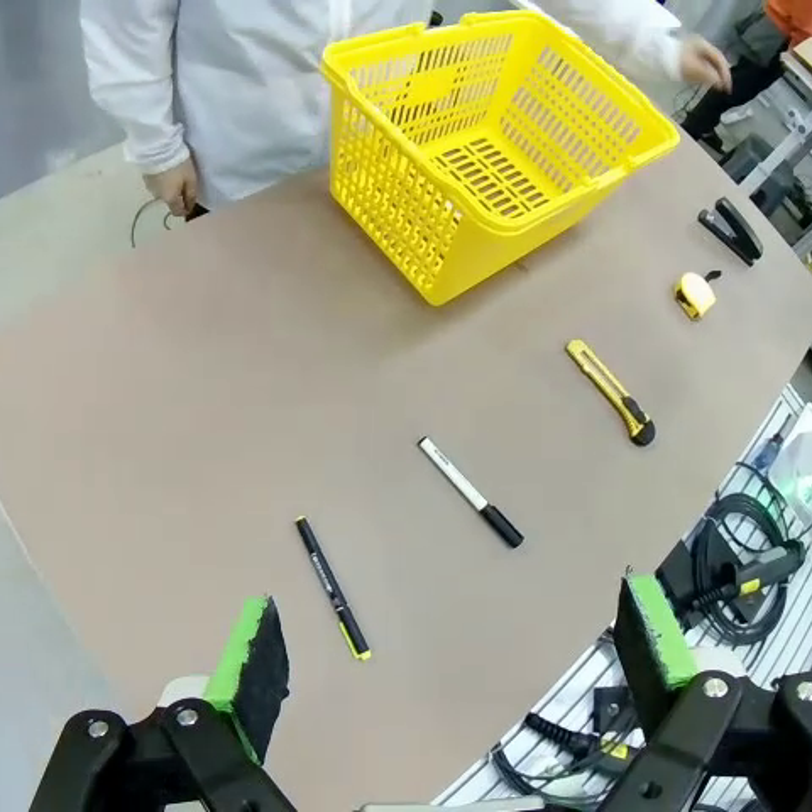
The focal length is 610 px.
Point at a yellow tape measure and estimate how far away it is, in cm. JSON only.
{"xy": [694, 296], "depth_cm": 75.3}
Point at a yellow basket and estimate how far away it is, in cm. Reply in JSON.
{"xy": [491, 142], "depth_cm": 77.2}
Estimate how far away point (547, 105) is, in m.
0.699
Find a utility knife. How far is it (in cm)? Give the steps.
Pixel: (609, 389)
Edge pixels: (575, 340), (650, 442)
Size in the image = sqrt((650 - 575)**2 + (442 - 340)**2) = 127 px
Actual size ~ 14.4 cm
Depth = focal length * actual size / size in the image = 610 * 14.4 / 127 = 69.2 cm
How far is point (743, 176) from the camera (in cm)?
211.0
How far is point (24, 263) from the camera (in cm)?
144.0
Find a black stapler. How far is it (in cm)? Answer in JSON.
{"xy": [728, 230], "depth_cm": 87.6}
